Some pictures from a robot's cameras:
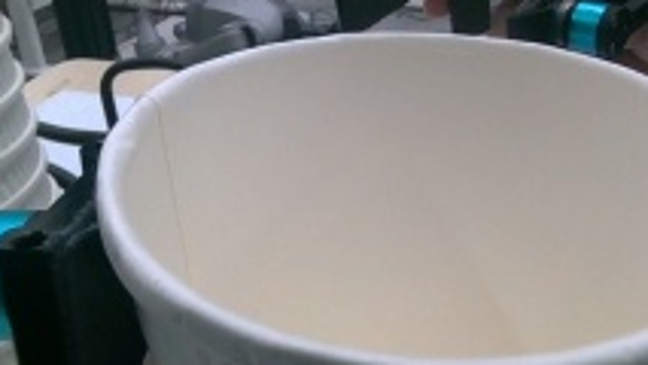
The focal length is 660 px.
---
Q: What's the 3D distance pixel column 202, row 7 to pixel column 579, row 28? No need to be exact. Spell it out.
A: two hundred three centimetres
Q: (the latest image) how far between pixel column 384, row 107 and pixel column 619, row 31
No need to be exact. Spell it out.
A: twelve centimetres
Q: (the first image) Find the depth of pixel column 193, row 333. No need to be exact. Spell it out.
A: six centimetres
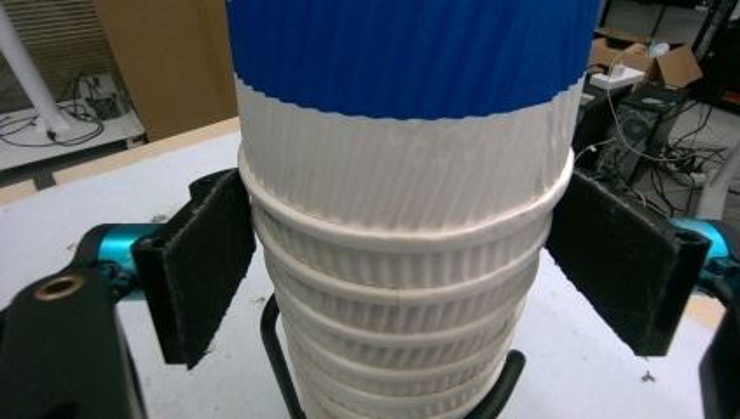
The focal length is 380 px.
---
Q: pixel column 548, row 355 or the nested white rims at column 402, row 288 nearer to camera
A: the nested white rims at column 402, row 288
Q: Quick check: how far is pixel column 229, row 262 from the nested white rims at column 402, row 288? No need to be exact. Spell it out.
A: four centimetres
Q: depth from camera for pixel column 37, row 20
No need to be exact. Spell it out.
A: one hundred eighty-two centimetres
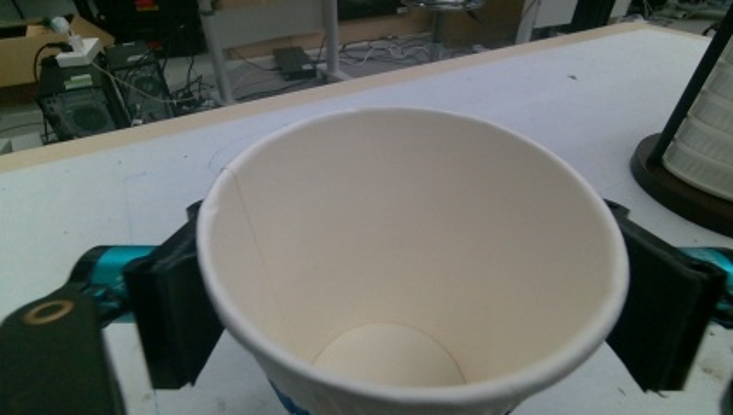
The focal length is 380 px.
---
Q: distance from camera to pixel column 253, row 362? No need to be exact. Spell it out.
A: fifteen centimetres
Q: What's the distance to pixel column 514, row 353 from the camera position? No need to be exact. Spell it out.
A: nine centimetres
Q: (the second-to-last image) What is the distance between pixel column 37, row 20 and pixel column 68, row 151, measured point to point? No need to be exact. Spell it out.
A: seventy-one centimetres
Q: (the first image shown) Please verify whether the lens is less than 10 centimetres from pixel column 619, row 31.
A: no
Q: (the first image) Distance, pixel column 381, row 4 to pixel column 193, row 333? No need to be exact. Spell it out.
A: twenty-two centimetres
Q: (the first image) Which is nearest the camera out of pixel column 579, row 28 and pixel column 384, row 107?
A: pixel column 384, row 107
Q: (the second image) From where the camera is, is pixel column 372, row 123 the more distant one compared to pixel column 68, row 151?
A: no
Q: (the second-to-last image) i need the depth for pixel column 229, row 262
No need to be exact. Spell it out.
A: nine centimetres
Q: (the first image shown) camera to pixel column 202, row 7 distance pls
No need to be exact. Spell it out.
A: two hundred ten centimetres
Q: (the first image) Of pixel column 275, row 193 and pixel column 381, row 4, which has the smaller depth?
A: pixel column 275, row 193
